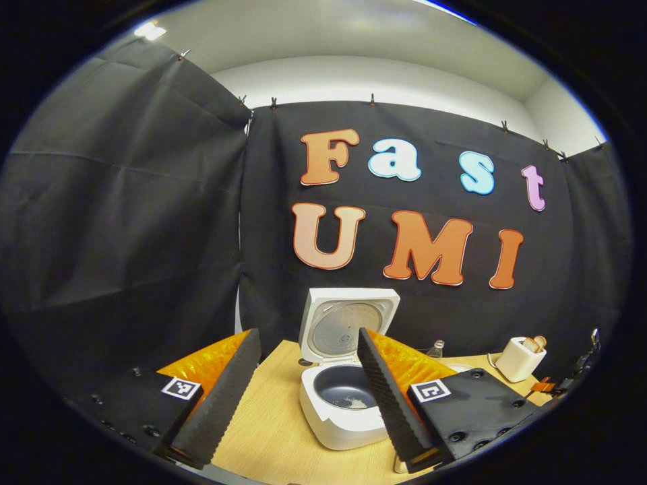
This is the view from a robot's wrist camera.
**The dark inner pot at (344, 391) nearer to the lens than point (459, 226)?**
Yes

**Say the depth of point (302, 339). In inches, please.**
It's about 17.5 inches away.

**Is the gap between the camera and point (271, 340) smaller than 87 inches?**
Yes

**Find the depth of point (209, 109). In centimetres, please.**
Estimated at 69.0 centimetres.

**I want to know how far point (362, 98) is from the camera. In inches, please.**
Approximately 36.2 inches.

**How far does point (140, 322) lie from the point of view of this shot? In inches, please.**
The depth is 17.6 inches.

